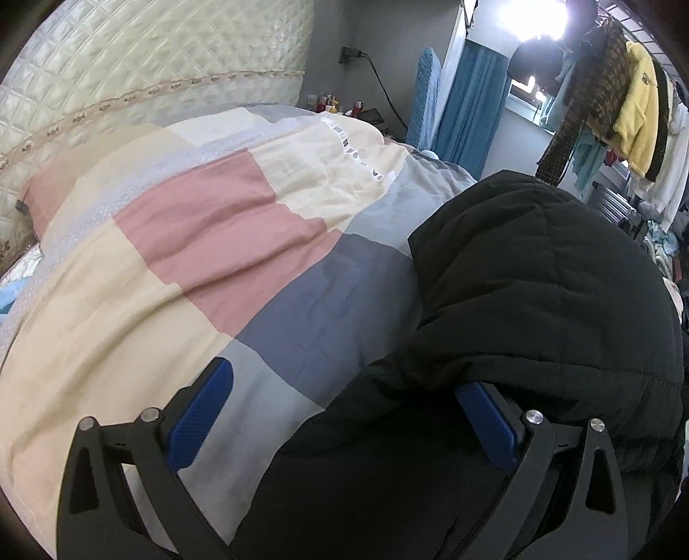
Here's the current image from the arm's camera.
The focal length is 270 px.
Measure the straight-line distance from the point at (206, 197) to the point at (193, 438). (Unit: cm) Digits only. 24.2
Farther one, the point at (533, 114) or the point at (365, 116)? point at (533, 114)
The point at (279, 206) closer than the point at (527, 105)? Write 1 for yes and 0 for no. 1
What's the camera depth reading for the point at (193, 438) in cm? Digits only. 6.6
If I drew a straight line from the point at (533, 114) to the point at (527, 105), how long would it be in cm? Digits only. 7.5
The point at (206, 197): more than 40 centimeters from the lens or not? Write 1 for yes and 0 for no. 0
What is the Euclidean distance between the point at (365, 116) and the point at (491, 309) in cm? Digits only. 106.9
